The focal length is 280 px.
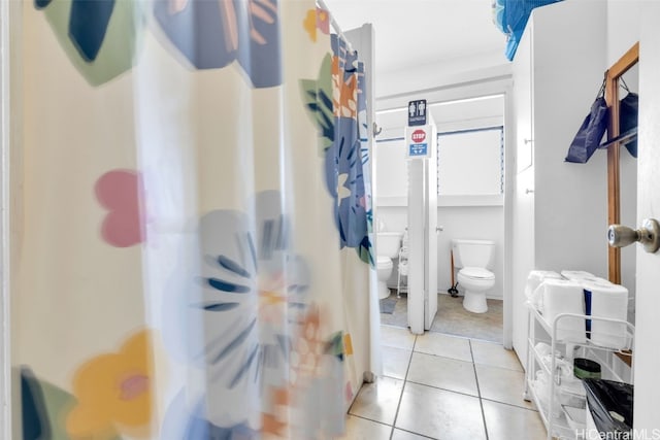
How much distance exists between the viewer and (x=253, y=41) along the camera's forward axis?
2.34 ft

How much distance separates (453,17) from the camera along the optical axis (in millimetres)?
2178

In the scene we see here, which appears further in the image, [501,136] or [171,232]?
[501,136]

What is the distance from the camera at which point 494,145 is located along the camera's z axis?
10.6 ft

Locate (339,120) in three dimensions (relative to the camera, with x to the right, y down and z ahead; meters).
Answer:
(0.04, -0.44, 1.25)

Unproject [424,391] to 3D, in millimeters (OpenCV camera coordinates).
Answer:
(506, 918, 1525)

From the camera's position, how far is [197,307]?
0.60 meters

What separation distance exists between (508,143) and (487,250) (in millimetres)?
1382

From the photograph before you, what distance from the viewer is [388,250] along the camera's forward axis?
329 cm

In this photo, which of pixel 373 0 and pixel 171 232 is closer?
pixel 171 232

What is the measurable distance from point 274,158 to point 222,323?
0.42 meters

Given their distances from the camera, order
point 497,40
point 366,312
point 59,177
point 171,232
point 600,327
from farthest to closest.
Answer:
point 497,40 → point 366,312 → point 600,327 → point 171,232 → point 59,177

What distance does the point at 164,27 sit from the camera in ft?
1.73

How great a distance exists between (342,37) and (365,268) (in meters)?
1.12

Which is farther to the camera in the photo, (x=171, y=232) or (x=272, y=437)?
(x=272, y=437)

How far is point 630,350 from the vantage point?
1054 millimetres

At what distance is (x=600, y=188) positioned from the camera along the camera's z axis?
4.63 feet

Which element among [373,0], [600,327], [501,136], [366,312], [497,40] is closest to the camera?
[600,327]

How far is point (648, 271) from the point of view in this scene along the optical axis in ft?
1.84

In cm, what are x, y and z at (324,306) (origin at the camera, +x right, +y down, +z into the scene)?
(-2, 31, 100)

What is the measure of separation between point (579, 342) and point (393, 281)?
242cm

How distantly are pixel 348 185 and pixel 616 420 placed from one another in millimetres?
1156

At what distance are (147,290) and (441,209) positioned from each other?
3251 millimetres
